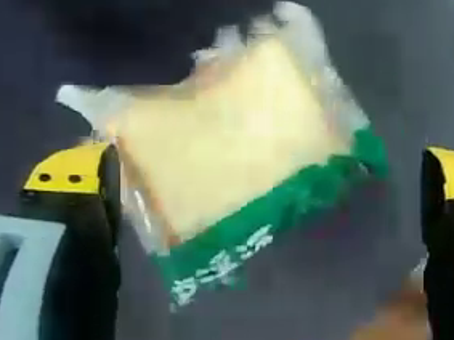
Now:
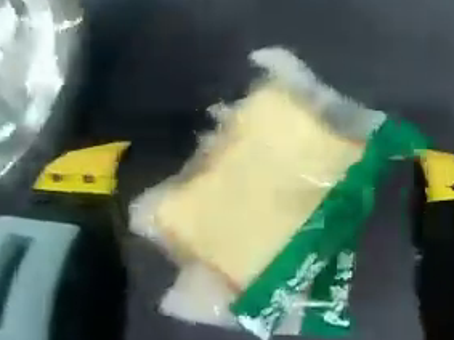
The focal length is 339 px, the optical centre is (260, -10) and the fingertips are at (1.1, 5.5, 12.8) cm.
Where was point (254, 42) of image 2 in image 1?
out of view
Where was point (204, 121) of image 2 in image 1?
[209, 42]
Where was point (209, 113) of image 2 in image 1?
[218, 35]
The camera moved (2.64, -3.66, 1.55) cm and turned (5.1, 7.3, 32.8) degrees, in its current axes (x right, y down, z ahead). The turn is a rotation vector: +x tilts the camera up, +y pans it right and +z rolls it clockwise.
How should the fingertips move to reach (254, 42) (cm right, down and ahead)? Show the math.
In image 1: out of view, so can't triangulate
Estimated depth ≈ 34.9 cm
Right of the camera = (x - centre x) · depth / focal length = (254 - 260) · 34.9 / 339 = -0.6 cm
Down from the camera = (y - centre y) · depth / focal length = (42 - (-10)) · 34.9 / 339 = 5.4 cm
From the fingertips = (right, down, depth) - fingertips = (-0.6, 5.4, 34.9) - (1.1, 5.5, 12.8) = (-1.7, -0.1, 22.1) cm
Between the fingers? no
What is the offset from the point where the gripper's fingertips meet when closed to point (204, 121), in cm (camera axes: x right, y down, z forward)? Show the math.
In image 1: (209, 42)
Lens distortion: too large to triangulate
Estimated depth ≈ 29.6 cm
Right of the camera ≈ -5.2 cm
Down from the camera ≈ 12.2 cm
From the fingertips = (right, down, depth) - fingertips = (-5.2, 12.2, 29.6) - (1.1, 5.5, 12.8) = (-6.3, 6.7, 16.8) cm
Between the fingers? no
